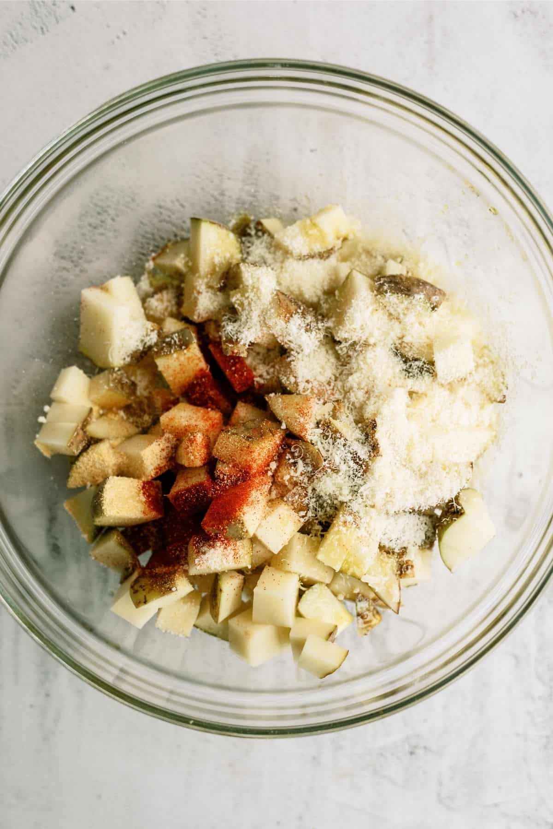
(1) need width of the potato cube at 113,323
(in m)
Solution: 0.025 meters
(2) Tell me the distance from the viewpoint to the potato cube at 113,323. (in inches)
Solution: 11.9 inches
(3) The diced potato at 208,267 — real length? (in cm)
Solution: 3.6 centimeters
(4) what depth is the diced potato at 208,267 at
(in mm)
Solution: 305 millimeters
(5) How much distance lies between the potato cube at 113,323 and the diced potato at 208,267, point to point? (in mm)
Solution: 39 millimeters
